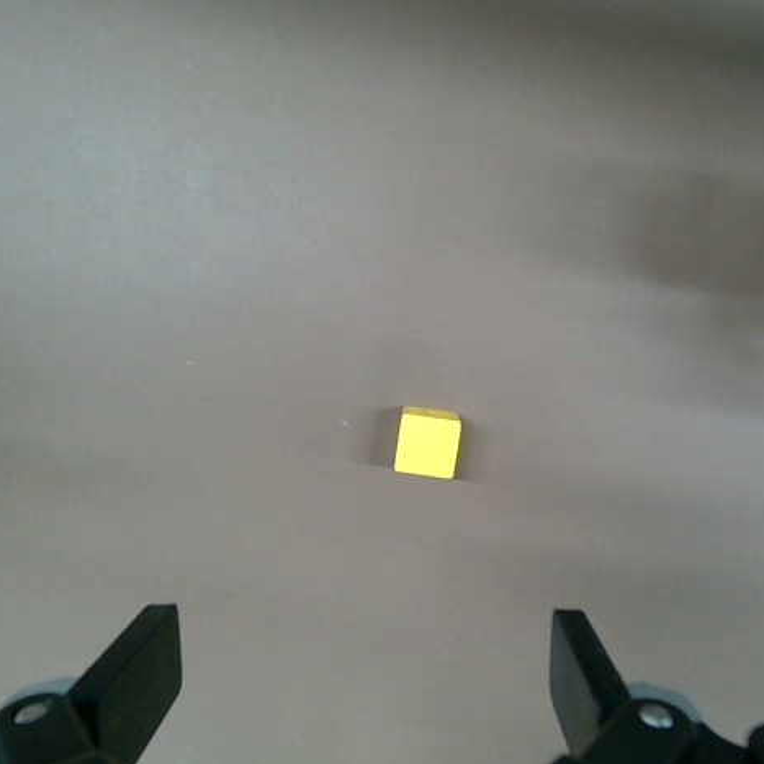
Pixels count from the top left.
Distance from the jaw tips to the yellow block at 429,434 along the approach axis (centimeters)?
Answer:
36
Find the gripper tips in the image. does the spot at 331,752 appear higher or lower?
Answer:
Lower.
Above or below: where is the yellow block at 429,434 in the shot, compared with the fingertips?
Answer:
Above.
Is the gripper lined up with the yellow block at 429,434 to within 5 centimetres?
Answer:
Yes.
